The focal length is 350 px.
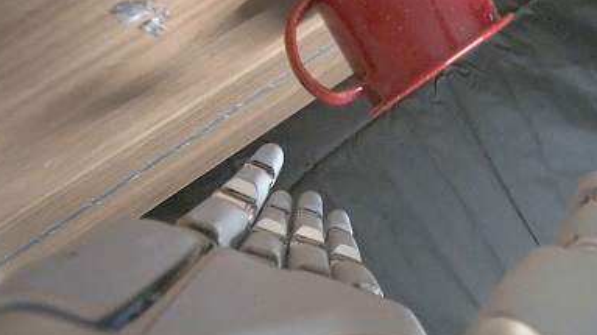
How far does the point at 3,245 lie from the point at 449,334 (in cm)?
67.6

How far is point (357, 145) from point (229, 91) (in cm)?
37.3

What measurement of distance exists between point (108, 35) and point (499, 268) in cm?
72.6

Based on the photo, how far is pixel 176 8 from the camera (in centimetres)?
16.0

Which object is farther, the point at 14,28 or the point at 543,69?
the point at 543,69

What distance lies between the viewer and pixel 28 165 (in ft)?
0.701

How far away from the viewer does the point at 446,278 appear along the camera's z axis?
0.640 meters

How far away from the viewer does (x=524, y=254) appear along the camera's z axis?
0.638 metres

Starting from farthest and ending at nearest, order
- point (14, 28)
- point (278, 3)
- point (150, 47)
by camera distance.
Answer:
point (278, 3) > point (150, 47) > point (14, 28)

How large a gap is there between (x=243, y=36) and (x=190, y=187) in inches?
17.79

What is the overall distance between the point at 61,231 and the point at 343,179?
402 millimetres

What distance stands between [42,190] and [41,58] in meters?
0.145

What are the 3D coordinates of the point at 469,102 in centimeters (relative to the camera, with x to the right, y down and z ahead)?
(33.3, -11.8, 62.8)

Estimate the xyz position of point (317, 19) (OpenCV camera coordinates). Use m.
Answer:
(0.016, -0.102, 0.267)

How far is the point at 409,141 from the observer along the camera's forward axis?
632 mm

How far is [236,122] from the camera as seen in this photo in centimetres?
40.9

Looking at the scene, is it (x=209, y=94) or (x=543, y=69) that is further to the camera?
(x=543, y=69)

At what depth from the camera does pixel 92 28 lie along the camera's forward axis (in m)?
0.143

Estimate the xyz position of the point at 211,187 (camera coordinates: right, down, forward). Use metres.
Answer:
(-0.145, 0.034, 0.639)

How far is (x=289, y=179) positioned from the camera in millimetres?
636

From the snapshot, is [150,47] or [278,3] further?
[278,3]

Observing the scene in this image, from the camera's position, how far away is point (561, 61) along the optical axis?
62.5 centimetres

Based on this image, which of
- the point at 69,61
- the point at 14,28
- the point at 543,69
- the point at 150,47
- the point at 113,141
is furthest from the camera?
the point at 543,69
